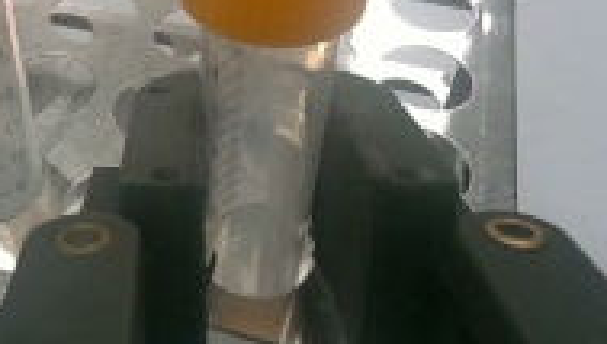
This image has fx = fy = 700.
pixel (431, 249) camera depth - 8 centimetres
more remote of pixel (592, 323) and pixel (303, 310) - pixel (303, 310)
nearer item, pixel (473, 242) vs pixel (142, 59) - pixel (473, 242)
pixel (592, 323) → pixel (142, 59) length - 10 centimetres
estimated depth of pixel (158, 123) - 8 centimetres
